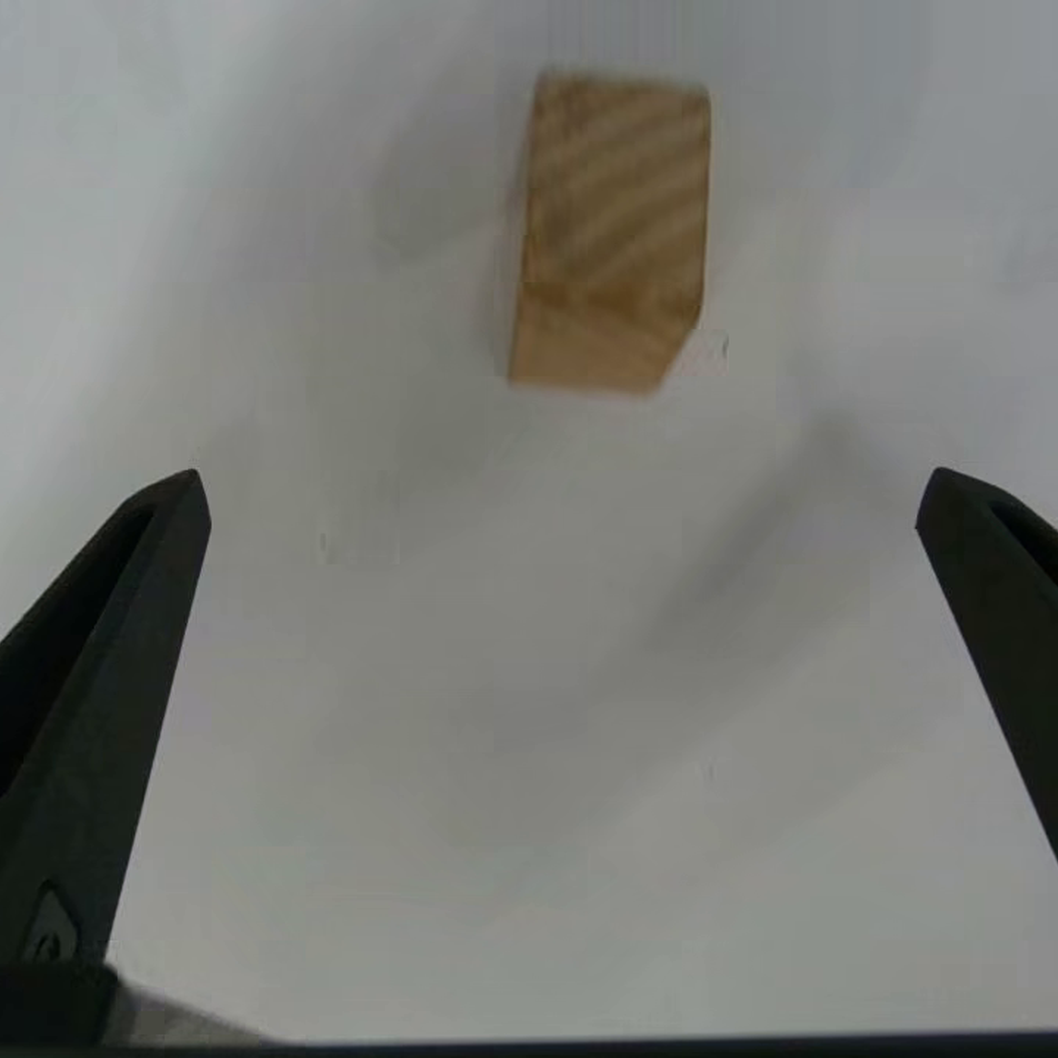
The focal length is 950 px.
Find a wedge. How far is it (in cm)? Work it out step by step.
Location: (610, 237)
Opposite edges: (601, 391), (626, 77)
Apparent span = √((626 - 601)² + (391 - 77)²) = 315 px
Real span ≈ 4.7 cm
Depth = focal length × real span / apparent span = 950 × 4.7 / 315 = 14.2 cm
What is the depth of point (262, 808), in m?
0.228
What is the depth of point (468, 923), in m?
0.252
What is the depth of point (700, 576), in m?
0.185
